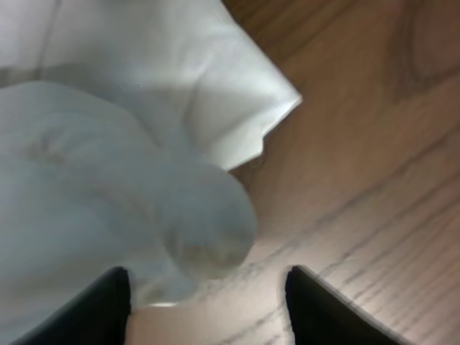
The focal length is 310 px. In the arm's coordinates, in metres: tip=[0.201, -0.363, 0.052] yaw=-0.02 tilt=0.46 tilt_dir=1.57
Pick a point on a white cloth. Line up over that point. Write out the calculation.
White cloth: pixel (62, 185)
Going straight down, the gripper lands at: (207, 244)
Offset right in the picture ~ -0.068 m
Offset up in the picture ~ 0.028 m
Picture right, in the arm's axes = (cos(yaw), sin(yaw)) = (cos(-0.02), sin(-0.02)) = (1.000, -0.020)
Picture up, in the arm's axes = (-sin(yaw), cos(yaw)) = (0.020, 1.000)
Move = offset right * picture right + offset up * picture up = -0.068 * (1.000, -0.020) + 0.028 * (0.020, 1.000) = (-0.067, 0.029) m
New position = tip + move = (0.201, -0.363) + (-0.067, 0.029) = (0.134, -0.334) m
Distance to move = sqrt((-0.067)**2 + 0.029**2) = 0.073 m
Lined up to begin with (within 0.02 m)? 0.073 >= 0.02, so no
